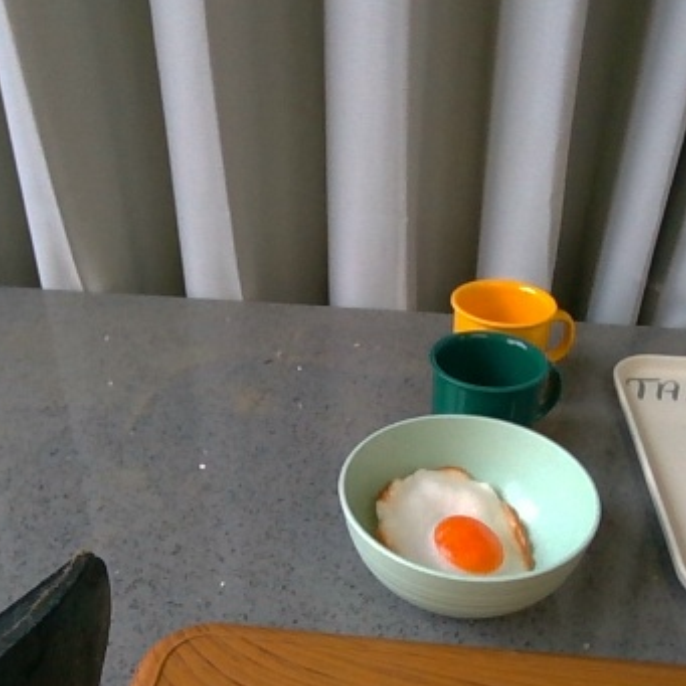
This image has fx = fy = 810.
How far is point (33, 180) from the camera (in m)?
0.657
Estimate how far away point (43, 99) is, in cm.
61.1
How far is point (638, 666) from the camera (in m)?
0.368
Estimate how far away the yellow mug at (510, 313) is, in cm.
63.1
